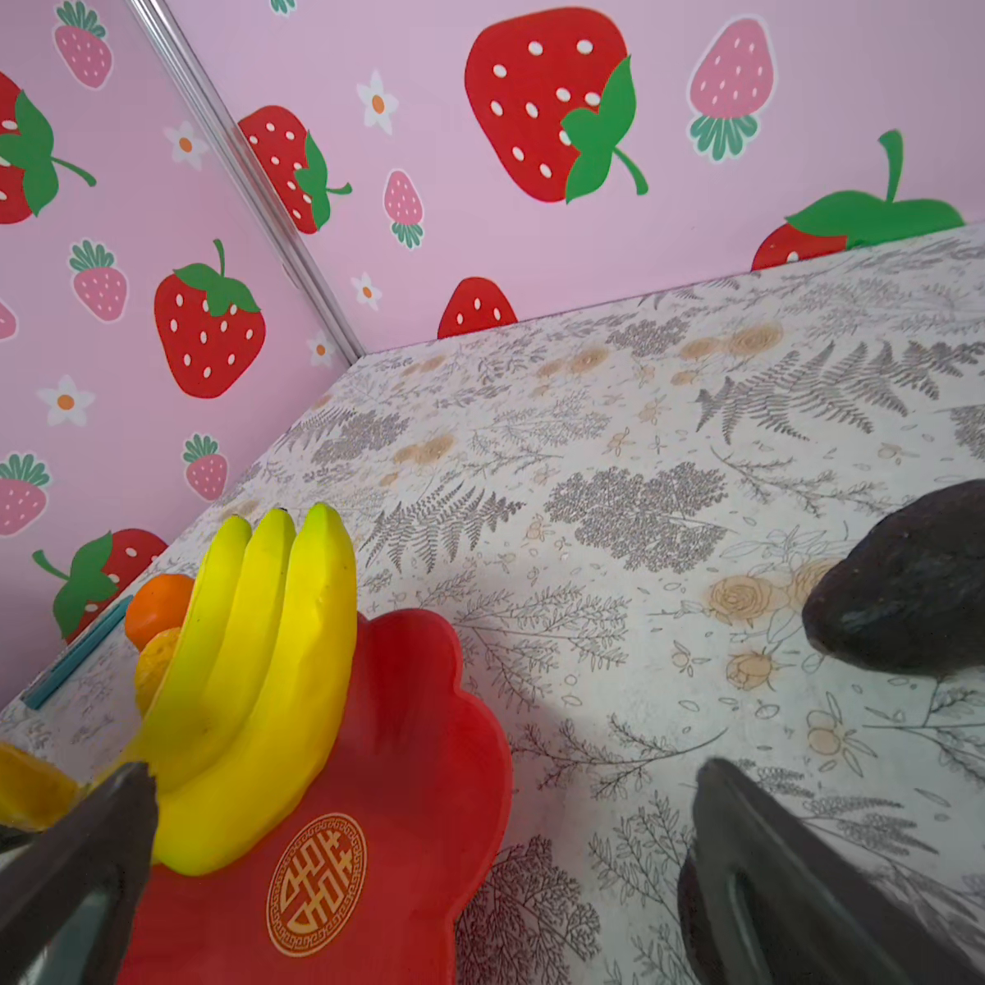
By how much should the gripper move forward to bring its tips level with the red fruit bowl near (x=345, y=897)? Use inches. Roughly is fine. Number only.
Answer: 3
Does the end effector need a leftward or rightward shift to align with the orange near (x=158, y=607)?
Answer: left
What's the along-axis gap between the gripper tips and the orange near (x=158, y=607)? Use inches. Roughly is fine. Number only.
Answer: 12
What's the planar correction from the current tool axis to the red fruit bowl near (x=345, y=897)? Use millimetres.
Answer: left 38 / down 186
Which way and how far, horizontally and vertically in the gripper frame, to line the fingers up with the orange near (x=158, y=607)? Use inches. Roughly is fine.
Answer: left 9 / down 8
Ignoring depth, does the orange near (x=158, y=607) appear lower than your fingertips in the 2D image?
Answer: no
